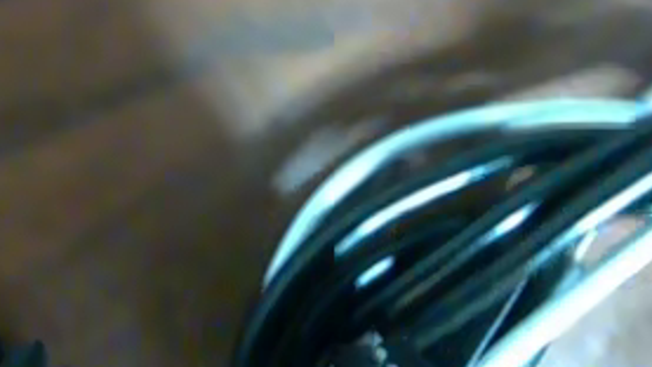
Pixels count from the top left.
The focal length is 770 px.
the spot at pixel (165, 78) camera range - 9.5 cm
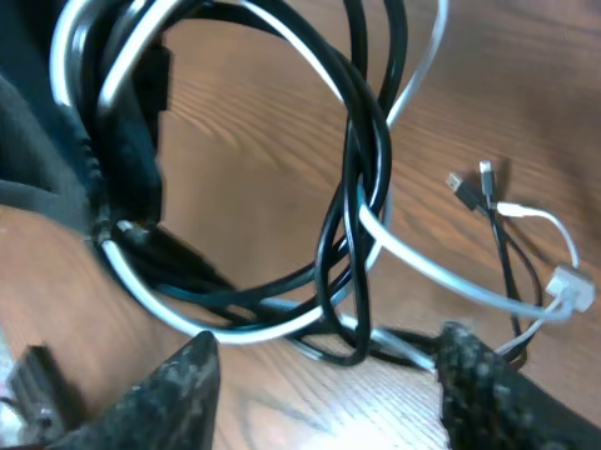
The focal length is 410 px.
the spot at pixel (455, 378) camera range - 8.4 cm
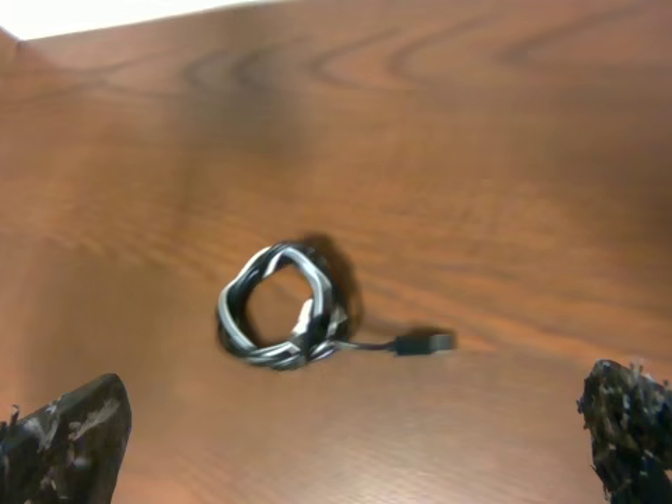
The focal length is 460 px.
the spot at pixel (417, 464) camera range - 30.8 cm
